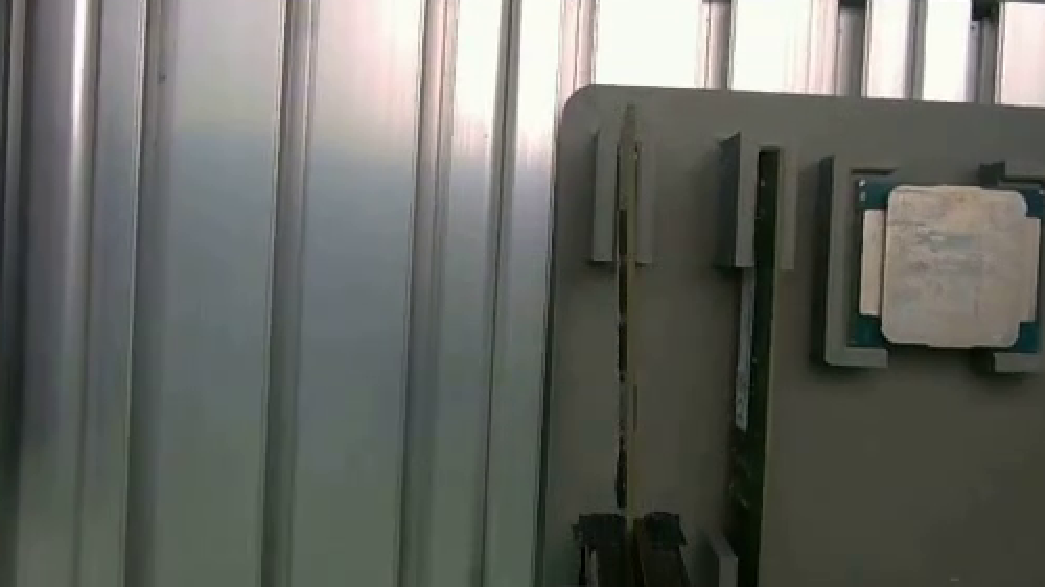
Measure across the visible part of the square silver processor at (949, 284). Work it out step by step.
Actual span ≈ 4.4 cm
Edge pixels: (947, 347), (953, 187)
Span in pixels = sqrt((953 - 947)^2 + (347 - 187)^2) = 160 px
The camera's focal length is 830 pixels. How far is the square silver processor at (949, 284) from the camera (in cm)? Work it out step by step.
Depth = focal length * actual span / span in pixels = 830 * 4.4 / 160 = 22.8 cm
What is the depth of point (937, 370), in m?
0.234
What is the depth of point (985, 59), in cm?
24.2
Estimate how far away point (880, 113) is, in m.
0.234
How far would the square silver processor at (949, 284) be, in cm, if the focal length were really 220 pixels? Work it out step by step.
Depth = focal length * actual span / span in pixels = 220 * 4.4 / 160 = 6.1 cm
